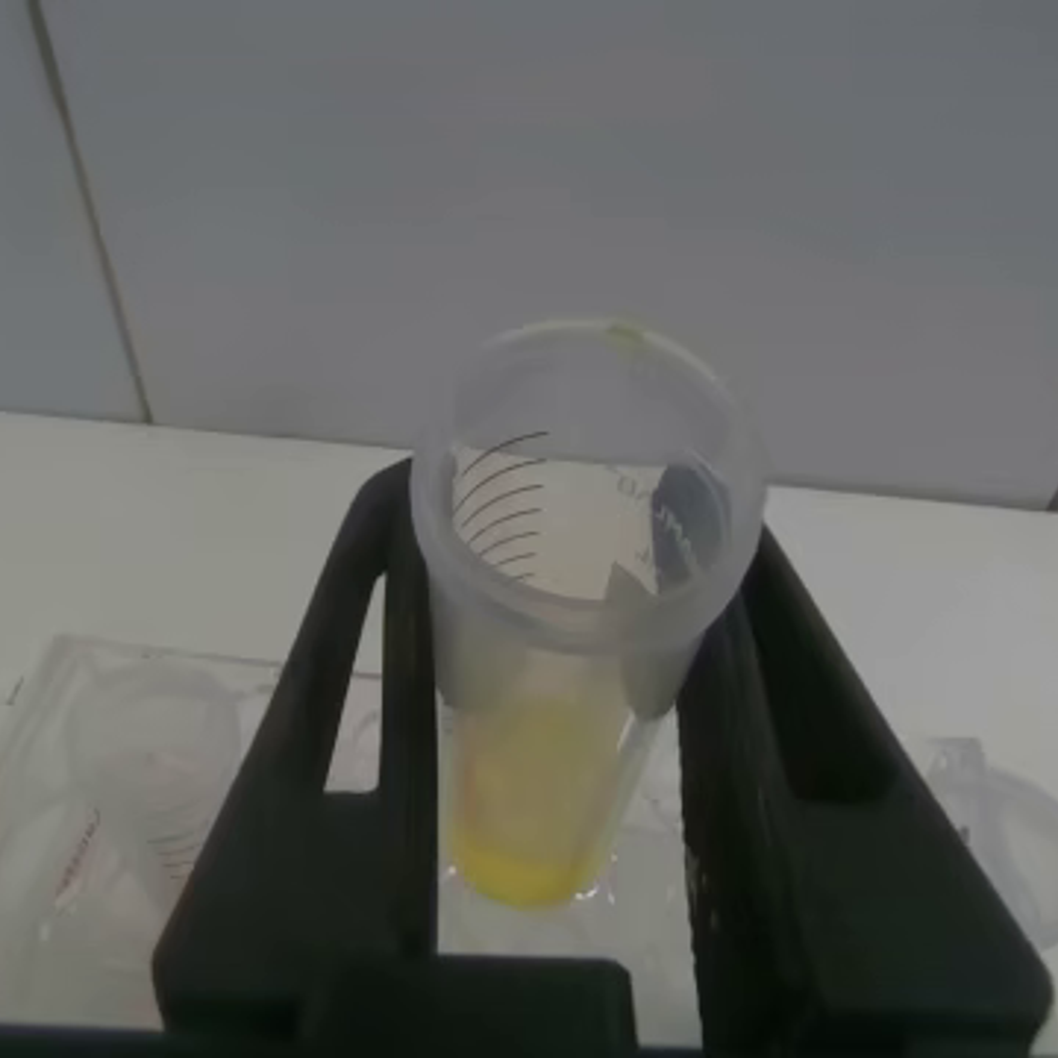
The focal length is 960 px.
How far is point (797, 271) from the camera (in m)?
0.347
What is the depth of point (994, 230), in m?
0.326
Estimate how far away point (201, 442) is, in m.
0.437
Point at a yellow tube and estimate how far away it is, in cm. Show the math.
Position in the image: (565, 650)
Endpoints: (417, 540), (687, 672)
Span in the image = sqrt((687 - 417)^2 + (672 - 540)^2) = 301 px
True span ≈ 3.1 cm
Depth = focal length * true span / span in the image = 960 * 3.1 / 301 = 9.9 cm
